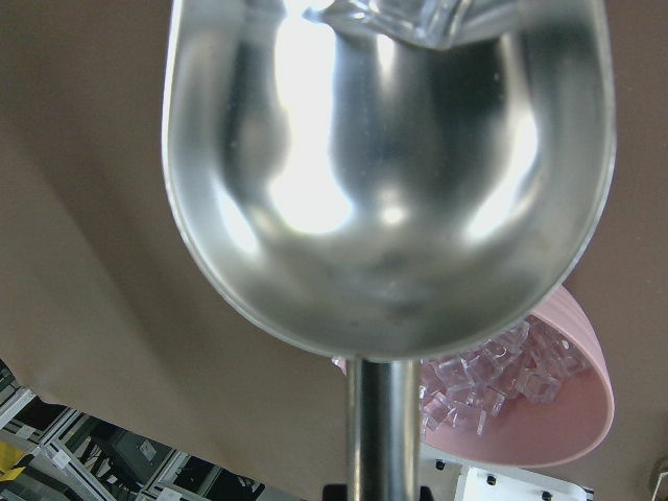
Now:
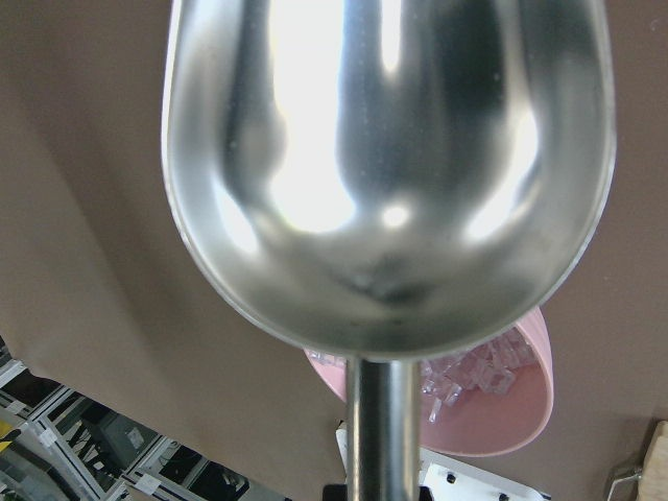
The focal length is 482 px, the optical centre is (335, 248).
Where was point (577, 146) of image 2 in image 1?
moved
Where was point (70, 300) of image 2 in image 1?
[80, 327]
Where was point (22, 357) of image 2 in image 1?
[30, 384]
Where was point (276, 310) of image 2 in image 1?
moved
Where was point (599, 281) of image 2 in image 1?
[643, 283]
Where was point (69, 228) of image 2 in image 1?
[76, 257]
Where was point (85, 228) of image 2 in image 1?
[93, 256]
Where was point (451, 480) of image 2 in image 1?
[491, 482]
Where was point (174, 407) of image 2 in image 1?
[195, 425]
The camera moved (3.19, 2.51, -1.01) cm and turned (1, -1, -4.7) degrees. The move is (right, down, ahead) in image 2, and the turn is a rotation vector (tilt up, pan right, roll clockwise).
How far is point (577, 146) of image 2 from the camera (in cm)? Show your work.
Same point in image 1: it moved, so can't triangulate
Estimated depth: about 12.7 cm
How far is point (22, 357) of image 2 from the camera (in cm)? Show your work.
Same point in image 1: (30, 384)
Lens distortion: small
With the camera's turn undone = (30, 384) rotated by (-1, 1, 4.7) degrees = (30, 367)
Disparity in y = 367 - 357 = 10 px
Pixels from centre = 367 - 248 = 119 px
Depth = (focal length * move down - pixels from centre * move ahead) / disparity = (482 * 2.51 - 119 * (-1.01)) / 10 = (1209.82 - (-120.19)) / 10 = 1330.01 / 10 = 133.0 cm
